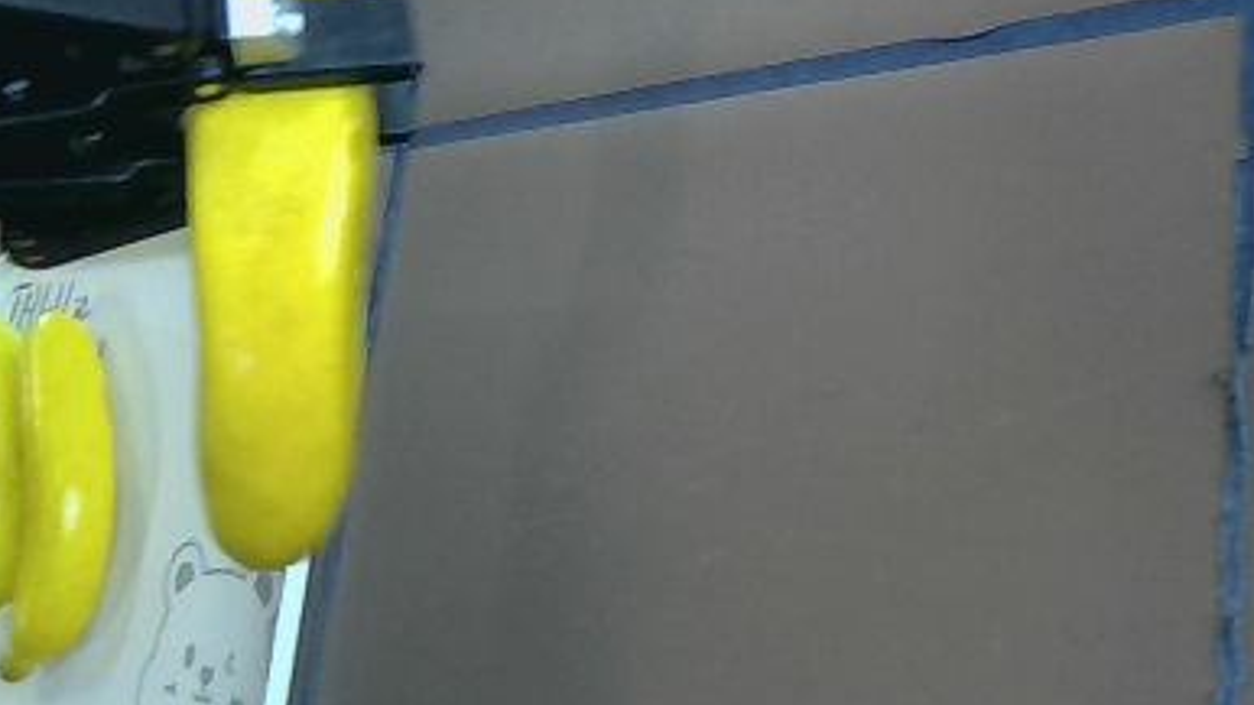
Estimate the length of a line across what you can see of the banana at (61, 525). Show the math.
Physical size ≈ 17.4 cm
Edges: (51, 657), (77, 320)
Size in the image = √((77 - 51)² + (657 - 320)²) = 338 px
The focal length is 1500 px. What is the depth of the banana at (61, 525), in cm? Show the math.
Distance = focal length · physical size / size in the image = 1500 · 17.4 / 338 = 77.2 cm
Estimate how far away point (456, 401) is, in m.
0.611
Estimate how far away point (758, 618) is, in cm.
48.5
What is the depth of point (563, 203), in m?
0.599
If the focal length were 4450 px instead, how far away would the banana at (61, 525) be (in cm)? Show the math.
Distance = focal length · physical size / size in the image = 4450 · 17.4 / 338 = 229.1 cm
